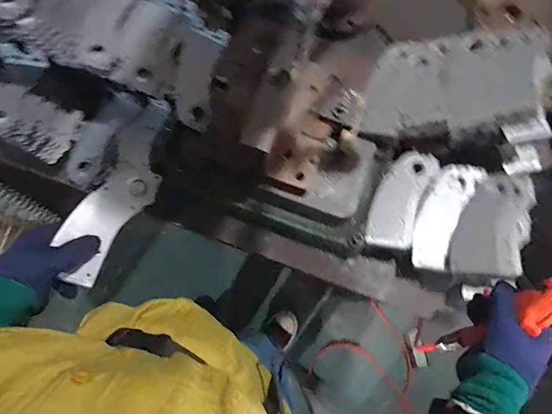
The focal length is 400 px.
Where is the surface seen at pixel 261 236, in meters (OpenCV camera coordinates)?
(-0.024, 0.050, 0.667)

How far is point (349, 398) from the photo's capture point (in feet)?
4.180

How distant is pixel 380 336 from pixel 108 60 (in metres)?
1.164

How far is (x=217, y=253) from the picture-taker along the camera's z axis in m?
1.368

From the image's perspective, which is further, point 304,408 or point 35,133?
point 304,408

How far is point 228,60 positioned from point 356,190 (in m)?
0.311

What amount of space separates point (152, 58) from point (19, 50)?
8.46 inches

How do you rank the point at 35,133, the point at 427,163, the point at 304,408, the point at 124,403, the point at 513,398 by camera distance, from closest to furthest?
the point at 124,403 → the point at 513,398 → the point at 35,133 → the point at 427,163 → the point at 304,408

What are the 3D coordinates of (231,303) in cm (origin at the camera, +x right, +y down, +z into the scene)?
(-15.2, 33.3, 138.1)

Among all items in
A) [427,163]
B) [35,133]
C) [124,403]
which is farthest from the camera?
[427,163]

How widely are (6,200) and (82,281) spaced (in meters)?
0.686

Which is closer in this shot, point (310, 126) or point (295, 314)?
point (310, 126)

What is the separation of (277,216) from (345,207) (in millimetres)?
108

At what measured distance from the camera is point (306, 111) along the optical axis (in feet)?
2.133

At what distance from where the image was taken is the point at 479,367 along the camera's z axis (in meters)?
0.439

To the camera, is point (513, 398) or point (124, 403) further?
point (513, 398)

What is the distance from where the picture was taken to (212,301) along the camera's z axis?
1.374m

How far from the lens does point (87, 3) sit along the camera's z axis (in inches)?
23.92

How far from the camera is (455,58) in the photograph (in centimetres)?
65.8

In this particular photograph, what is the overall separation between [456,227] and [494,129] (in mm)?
160

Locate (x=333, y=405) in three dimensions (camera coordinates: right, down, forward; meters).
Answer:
(0.183, 0.631, 1.275)

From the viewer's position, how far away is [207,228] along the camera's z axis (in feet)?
2.215

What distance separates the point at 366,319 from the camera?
1.353 metres
